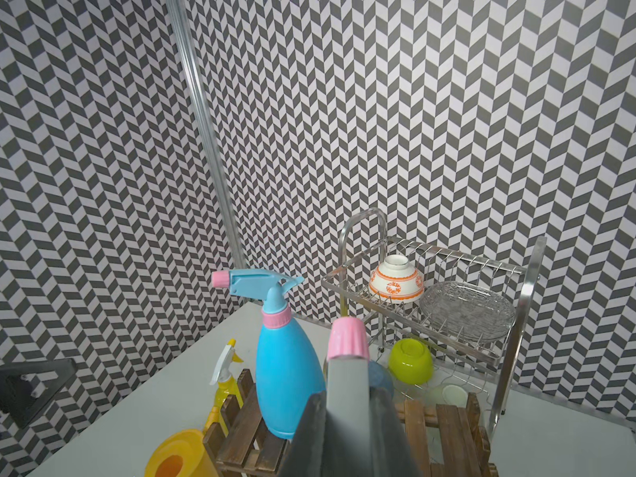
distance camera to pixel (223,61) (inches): 28
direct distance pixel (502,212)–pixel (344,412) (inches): 22
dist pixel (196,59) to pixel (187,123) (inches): 6
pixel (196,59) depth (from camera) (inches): 29
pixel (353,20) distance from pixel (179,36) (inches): 19
